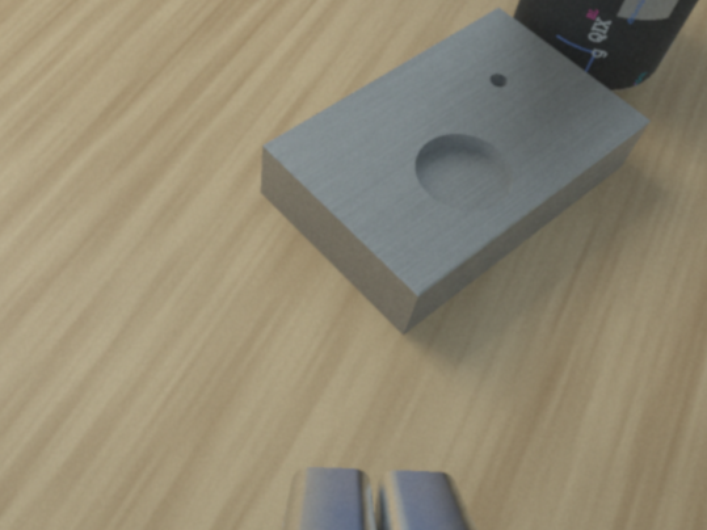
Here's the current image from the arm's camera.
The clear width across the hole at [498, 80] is 0.6 cm.
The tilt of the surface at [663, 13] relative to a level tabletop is 90°.
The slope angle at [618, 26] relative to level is 90°.
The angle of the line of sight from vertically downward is 34°.
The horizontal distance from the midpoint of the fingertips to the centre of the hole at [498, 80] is 16.3 cm.
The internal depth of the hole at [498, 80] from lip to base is 0.4 cm.
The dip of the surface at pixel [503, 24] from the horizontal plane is 0°.
